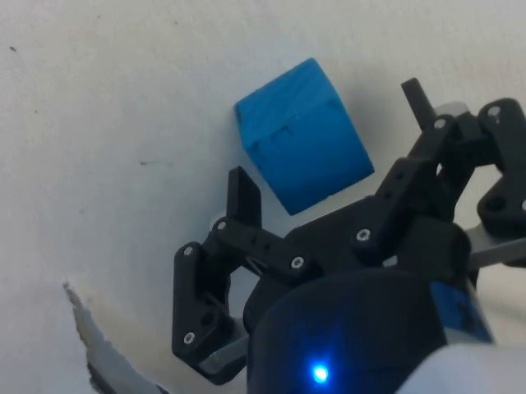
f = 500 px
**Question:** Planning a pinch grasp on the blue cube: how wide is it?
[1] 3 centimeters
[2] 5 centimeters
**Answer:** 2

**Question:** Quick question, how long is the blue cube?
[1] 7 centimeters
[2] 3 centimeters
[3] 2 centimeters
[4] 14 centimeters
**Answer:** 1

